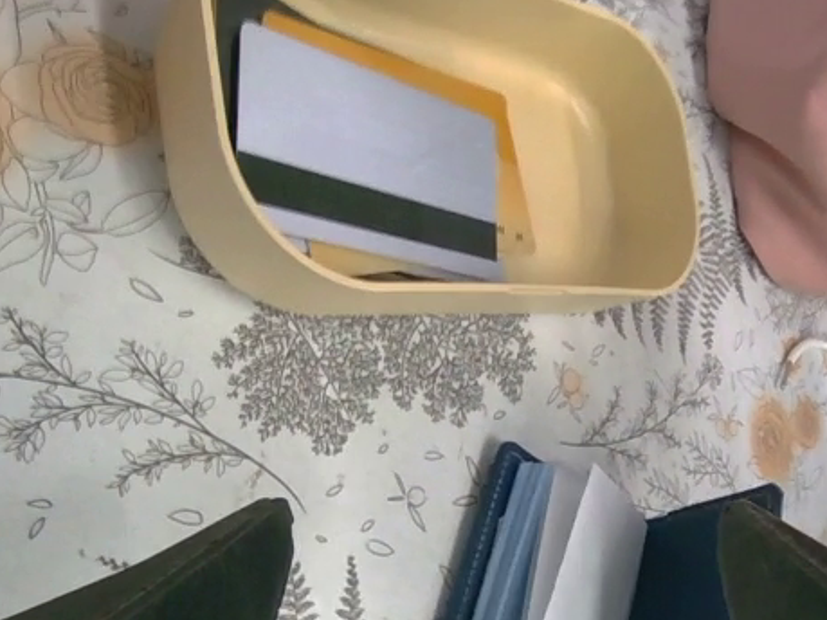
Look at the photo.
Q: How far apart are the jaw tips and the beige dish at 483,27? Give it in m. Tell me briefly.
A: approx 0.185 metres
